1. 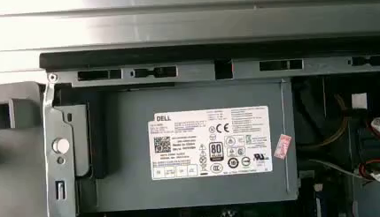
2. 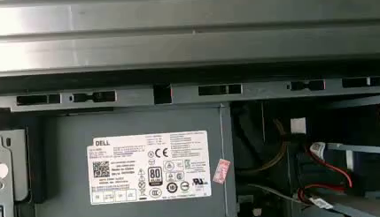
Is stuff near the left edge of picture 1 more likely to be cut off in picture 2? yes
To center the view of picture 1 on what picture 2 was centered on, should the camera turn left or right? right
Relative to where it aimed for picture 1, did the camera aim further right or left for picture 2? right
